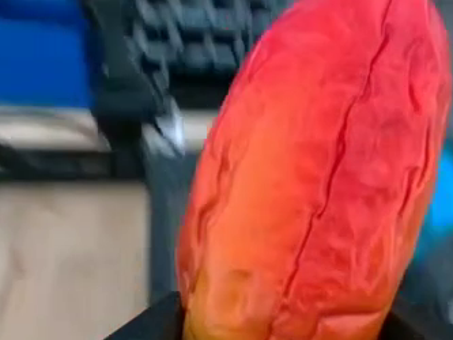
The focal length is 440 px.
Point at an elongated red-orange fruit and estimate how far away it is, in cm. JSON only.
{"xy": [314, 185], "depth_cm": 8.4}
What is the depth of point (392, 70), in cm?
8.2
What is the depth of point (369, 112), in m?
0.082
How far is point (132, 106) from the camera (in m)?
0.547
